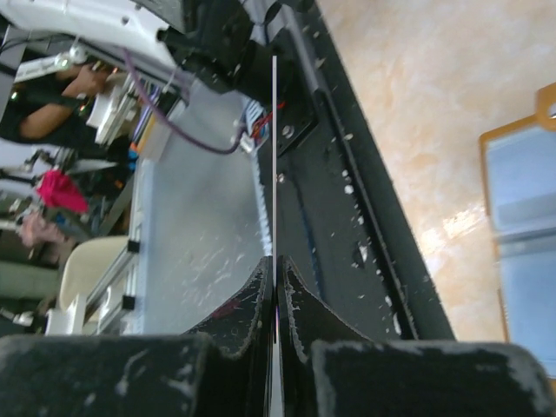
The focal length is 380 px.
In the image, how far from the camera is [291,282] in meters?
0.109

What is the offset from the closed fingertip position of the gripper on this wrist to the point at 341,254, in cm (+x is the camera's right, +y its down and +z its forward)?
(5.5, 1.8, 17.1)

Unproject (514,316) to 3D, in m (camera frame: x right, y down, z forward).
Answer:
(0.127, 0.058, 0.196)

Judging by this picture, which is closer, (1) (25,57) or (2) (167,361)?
(2) (167,361)

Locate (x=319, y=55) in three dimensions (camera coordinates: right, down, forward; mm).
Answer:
(50, -185, 452)

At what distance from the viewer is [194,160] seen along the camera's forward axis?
658 millimetres

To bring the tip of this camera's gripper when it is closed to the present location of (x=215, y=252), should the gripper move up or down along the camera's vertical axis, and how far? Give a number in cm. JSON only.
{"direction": "down", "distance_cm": 3.7}

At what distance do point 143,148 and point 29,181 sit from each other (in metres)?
2.362

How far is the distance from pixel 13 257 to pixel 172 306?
15.185ft

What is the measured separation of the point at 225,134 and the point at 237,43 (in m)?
0.207

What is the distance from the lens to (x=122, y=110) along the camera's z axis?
4.243 ft

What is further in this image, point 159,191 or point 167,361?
point 159,191

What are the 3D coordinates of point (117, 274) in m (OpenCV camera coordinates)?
(-0.342, 0.142, 0.806)

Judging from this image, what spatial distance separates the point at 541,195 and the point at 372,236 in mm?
127

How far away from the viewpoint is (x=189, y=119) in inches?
29.09

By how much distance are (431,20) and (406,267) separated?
0.208m

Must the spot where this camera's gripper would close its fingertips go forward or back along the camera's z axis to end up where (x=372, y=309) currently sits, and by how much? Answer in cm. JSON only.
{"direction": "forward", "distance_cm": 13.1}

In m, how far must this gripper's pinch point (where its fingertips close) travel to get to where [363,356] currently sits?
0.117

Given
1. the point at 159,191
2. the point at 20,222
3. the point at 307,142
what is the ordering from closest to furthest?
1. the point at 307,142
2. the point at 159,191
3. the point at 20,222

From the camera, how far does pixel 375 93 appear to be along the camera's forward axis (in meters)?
0.344

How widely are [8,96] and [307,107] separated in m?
0.586

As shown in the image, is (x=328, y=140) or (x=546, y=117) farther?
(x=328, y=140)

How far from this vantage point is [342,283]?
1.017 feet

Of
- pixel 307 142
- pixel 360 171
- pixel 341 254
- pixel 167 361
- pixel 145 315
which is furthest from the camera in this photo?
pixel 145 315

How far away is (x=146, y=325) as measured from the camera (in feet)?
2.043

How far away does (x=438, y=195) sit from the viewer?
26.4cm

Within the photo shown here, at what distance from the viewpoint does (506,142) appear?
8.83 inches
